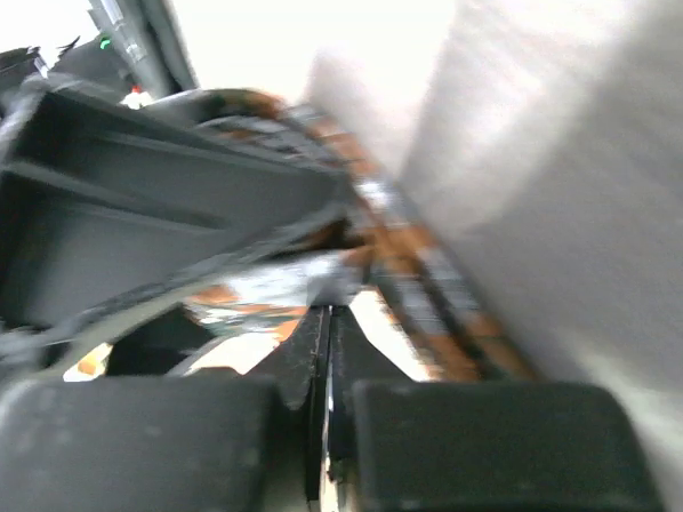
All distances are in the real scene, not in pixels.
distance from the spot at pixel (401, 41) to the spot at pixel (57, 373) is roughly 4.1 in
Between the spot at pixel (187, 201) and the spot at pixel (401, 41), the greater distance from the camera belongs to the spot at pixel (187, 201).
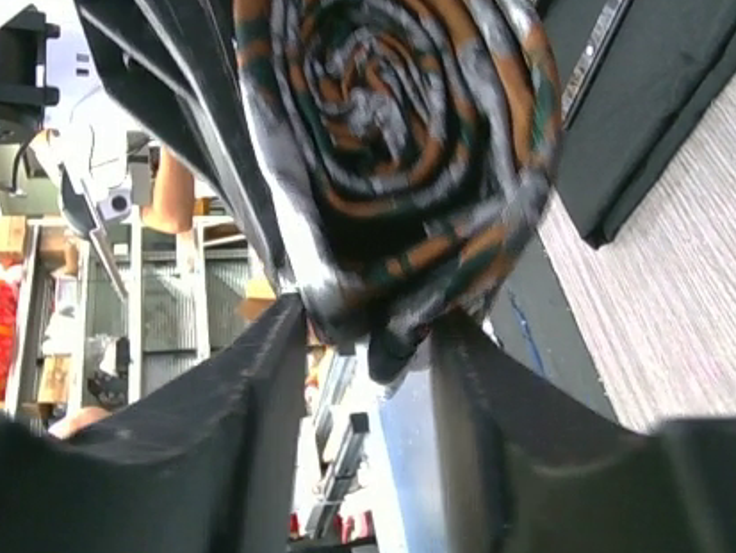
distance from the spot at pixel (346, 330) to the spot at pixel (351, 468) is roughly 37.1 in
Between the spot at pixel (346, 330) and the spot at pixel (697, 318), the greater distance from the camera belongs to the spot at pixel (697, 318).
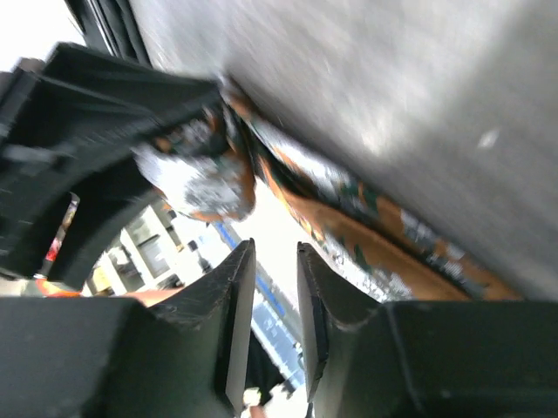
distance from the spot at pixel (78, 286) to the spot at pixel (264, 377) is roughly 36.5 in
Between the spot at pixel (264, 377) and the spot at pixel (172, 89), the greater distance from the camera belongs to the spot at pixel (264, 377).
